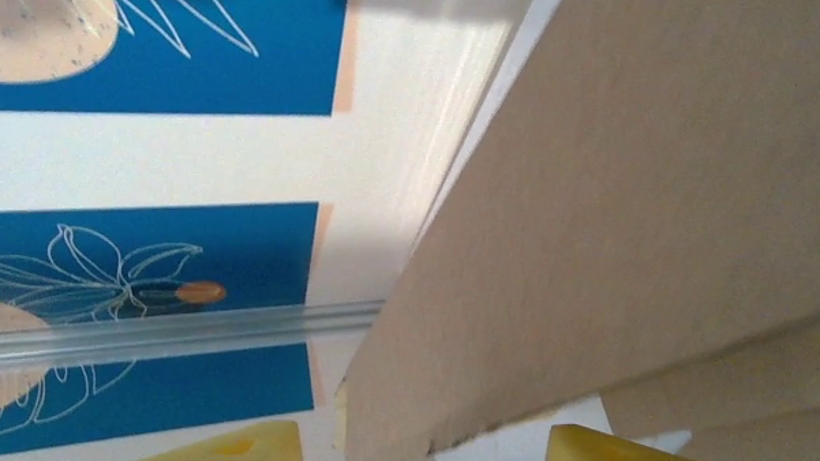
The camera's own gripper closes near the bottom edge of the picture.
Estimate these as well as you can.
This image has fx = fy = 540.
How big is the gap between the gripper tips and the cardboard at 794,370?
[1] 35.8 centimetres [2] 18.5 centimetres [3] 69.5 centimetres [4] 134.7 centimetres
2
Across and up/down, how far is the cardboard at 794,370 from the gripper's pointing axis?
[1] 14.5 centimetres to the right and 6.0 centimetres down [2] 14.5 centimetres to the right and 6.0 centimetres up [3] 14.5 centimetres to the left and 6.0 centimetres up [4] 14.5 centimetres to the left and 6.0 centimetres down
1
